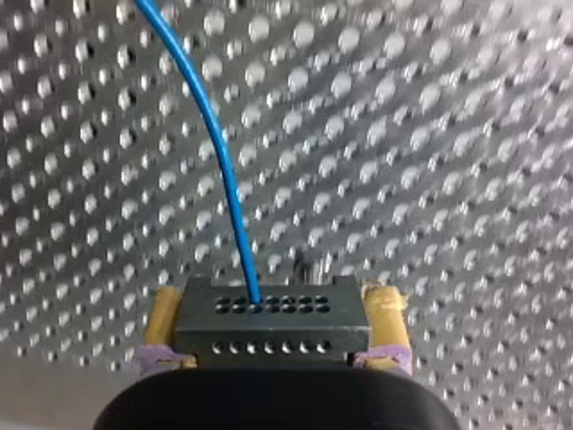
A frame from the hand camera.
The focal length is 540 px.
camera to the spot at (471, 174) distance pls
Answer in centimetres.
26.0 cm from the camera.
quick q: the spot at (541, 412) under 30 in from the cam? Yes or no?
Yes
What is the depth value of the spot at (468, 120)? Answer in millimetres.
250 mm or so.
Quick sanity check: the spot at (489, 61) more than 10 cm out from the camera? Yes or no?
Yes
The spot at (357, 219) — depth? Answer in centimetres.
It's roughly 27.6 cm from the lens.
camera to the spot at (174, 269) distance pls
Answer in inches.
Roughly 11.7 in.
